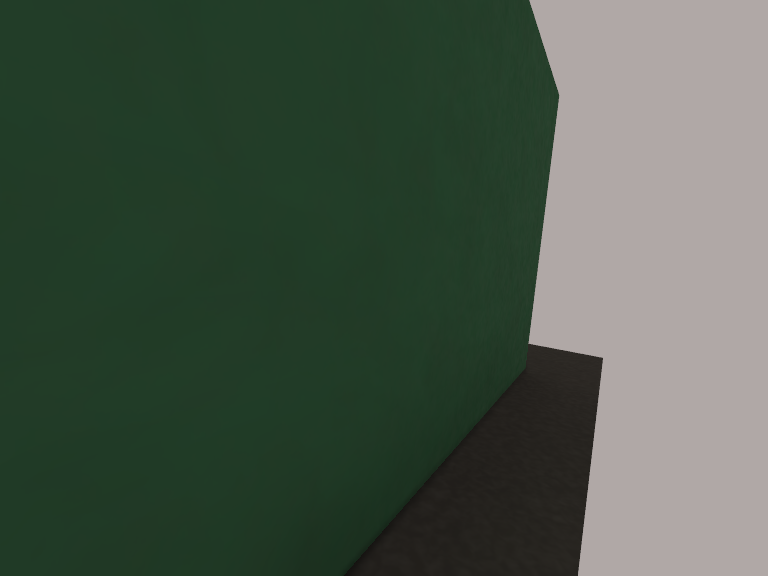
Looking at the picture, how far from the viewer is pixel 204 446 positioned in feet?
2.194

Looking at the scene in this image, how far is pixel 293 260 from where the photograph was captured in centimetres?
79.8

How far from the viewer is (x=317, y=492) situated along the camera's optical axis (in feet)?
3.190

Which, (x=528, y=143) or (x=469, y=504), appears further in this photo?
(x=528, y=143)

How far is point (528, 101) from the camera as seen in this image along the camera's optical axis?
2345mm

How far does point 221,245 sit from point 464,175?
1.180 metres

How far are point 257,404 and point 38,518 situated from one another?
34.2cm

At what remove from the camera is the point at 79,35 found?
45.1 centimetres

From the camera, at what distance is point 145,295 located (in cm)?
55.2

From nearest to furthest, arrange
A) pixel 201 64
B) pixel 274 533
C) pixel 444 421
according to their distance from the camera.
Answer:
pixel 201 64
pixel 274 533
pixel 444 421

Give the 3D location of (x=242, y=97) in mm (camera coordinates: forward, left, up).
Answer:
(647, 242, 325)

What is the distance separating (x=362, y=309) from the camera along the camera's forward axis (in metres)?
1.045

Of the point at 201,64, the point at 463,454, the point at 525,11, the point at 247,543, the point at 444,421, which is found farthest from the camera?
the point at 525,11

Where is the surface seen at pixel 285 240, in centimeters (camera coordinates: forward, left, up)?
(77.1, 20.0, 9.7)

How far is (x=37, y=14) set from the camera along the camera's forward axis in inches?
16.46

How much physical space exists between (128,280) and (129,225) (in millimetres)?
76

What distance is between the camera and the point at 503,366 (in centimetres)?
267.5

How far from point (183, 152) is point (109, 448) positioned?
1.450 ft

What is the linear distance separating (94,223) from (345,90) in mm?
605

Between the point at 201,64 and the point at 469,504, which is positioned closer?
the point at 201,64

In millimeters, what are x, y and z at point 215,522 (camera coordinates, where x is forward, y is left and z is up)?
(709, 315, -439)

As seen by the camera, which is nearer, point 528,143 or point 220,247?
point 220,247

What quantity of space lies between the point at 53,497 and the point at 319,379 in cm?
51.3
